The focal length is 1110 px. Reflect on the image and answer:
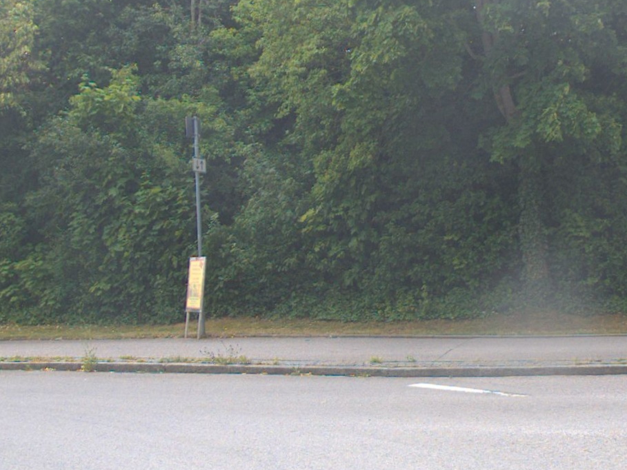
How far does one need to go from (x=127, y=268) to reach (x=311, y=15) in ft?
17.7

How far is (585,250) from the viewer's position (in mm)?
17449

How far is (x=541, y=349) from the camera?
45.2ft

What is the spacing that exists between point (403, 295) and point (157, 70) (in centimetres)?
805

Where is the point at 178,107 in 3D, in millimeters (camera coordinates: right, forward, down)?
(-2453, 20642, -2213)

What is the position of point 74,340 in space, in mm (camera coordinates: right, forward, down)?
(-3895, 18660, 1647)

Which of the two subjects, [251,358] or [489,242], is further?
[489,242]

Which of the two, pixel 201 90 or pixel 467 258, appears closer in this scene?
pixel 467 258

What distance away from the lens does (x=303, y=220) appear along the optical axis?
1872 centimetres

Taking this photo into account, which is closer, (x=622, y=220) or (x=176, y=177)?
(x=622, y=220)

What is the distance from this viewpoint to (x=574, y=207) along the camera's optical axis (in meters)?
17.4

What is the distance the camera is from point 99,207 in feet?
67.7

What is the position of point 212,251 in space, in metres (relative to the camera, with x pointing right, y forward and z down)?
(-1.72, 19.44, 0.27)

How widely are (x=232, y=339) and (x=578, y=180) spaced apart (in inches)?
232

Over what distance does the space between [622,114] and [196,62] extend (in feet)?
27.4

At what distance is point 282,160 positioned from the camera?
67.6 feet

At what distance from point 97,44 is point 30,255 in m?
4.27

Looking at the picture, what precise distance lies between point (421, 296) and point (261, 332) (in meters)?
2.75

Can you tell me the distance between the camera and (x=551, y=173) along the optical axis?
17.6m

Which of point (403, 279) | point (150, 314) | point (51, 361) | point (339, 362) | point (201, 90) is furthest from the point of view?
point (201, 90)

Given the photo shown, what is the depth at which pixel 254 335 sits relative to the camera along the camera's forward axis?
57.2ft

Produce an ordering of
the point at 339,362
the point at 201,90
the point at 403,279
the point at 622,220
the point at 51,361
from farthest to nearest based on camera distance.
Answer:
the point at 201,90 > the point at 403,279 > the point at 622,220 > the point at 51,361 > the point at 339,362

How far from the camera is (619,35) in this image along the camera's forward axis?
60.5 ft
